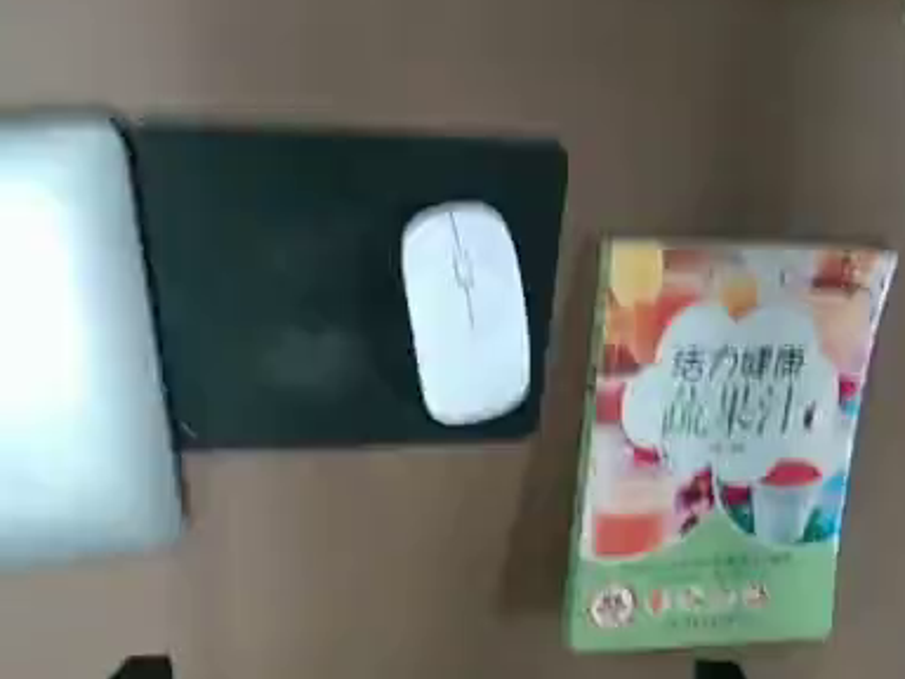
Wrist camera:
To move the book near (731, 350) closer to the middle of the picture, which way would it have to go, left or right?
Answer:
left
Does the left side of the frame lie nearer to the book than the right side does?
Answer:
no
